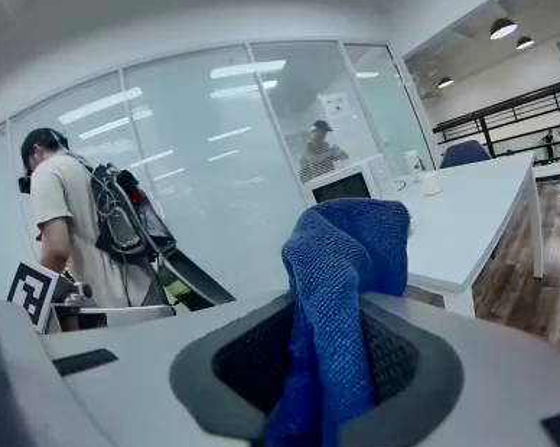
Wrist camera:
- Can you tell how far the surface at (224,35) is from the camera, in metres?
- The distance between the lens and the surface at (224,35) is 1.468 m.
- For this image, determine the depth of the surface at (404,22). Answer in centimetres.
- The distance from the camera to the surface at (404,22) is 169.8 cm.
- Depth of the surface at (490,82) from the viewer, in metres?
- The surface at (490,82) is at a depth of 2.299 m.
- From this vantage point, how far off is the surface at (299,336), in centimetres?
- The z-distance from the camera to the surface at (299,336) is 9.4 cm.
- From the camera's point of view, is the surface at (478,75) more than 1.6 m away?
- yes
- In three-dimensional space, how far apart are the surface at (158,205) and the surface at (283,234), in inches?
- A string stretched from the surface at (158,205) to the surface at (283,234) would measure 38.1 in.
